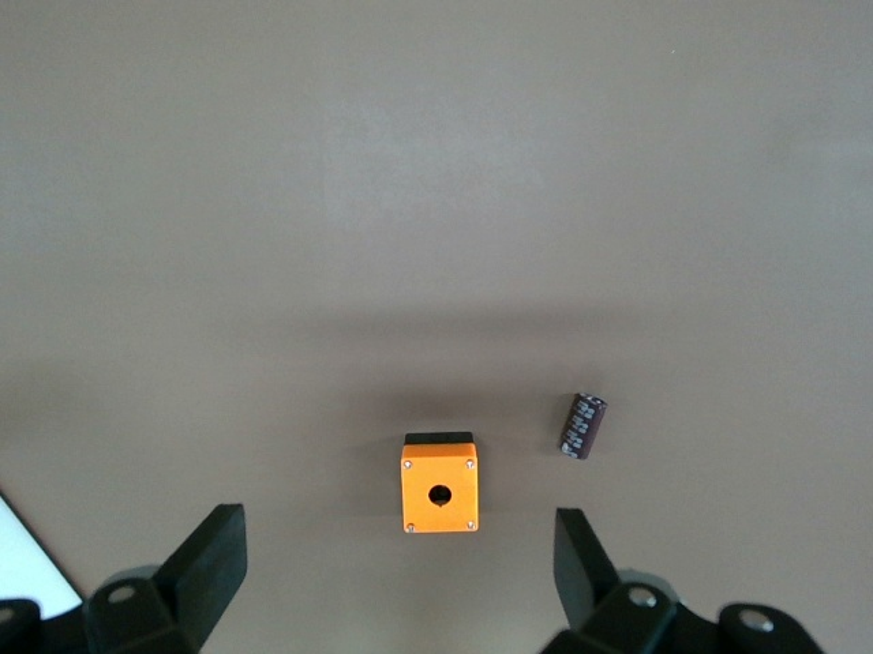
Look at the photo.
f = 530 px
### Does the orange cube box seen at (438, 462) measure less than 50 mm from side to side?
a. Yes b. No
b

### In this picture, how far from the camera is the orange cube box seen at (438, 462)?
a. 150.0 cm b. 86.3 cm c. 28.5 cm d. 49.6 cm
d

